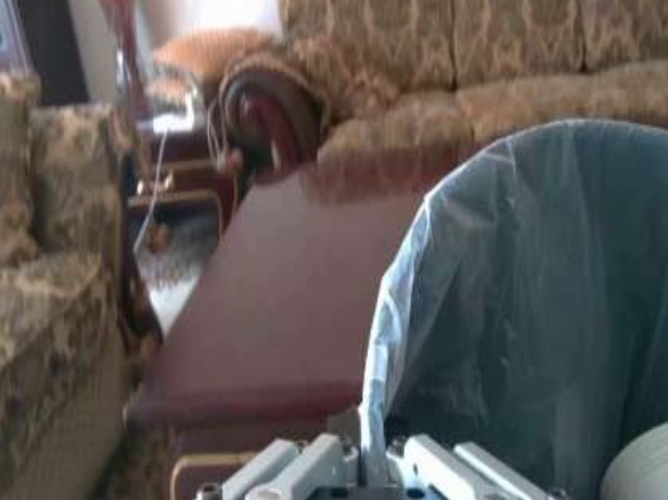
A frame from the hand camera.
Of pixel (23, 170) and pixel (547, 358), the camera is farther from pixel (23, 170).
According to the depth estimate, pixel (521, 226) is 23 centimeters from the camera.
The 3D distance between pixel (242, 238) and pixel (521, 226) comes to 86 centimeters.
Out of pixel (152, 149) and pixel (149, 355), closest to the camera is pixel (149, 355).
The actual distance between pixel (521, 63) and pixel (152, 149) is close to 153 centimeters.
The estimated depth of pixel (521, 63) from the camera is 219 centimeters.
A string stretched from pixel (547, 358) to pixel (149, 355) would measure 135 centimeters.
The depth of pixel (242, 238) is 105 centimeters.
